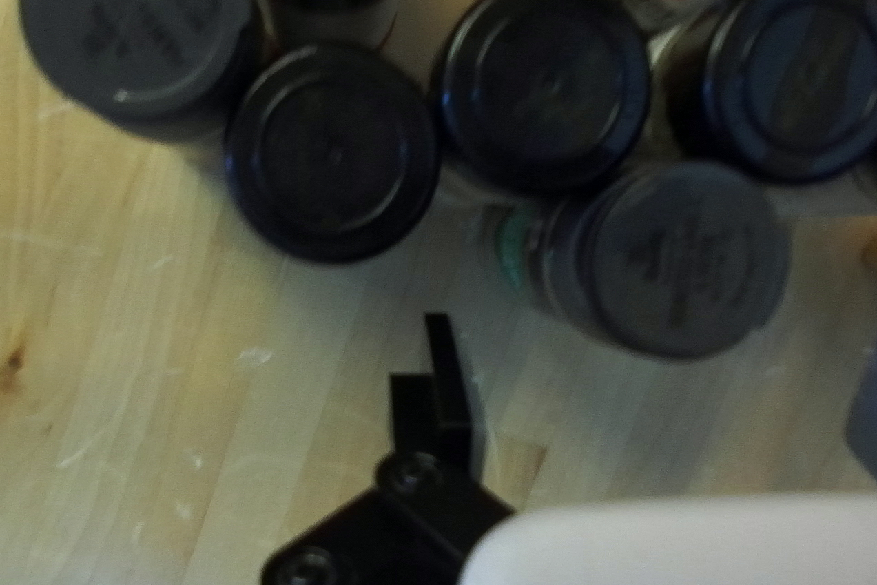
What distance separates the grey-lidded jar from the camera? [cm] No need to be exact. approx. 15 centimeters
Determine the physical width of the grey-lidded jar. [cm] No need to be exact. approx. 5 centimeters
